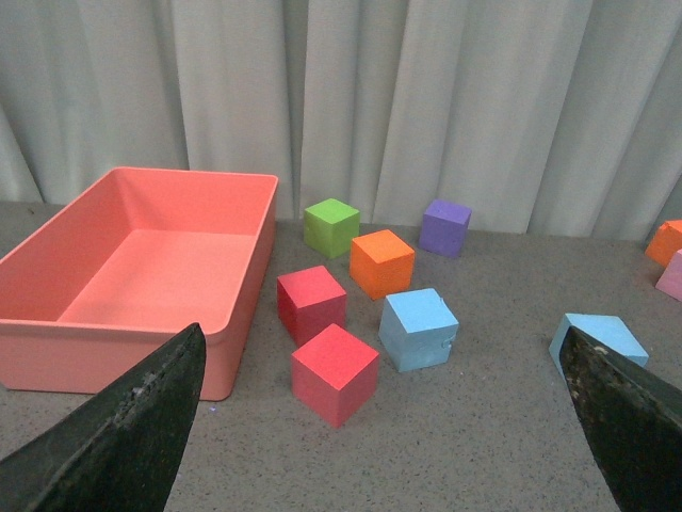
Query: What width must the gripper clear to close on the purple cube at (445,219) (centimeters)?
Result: ~6.3 cm
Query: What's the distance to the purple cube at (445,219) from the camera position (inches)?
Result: ~24.8 in
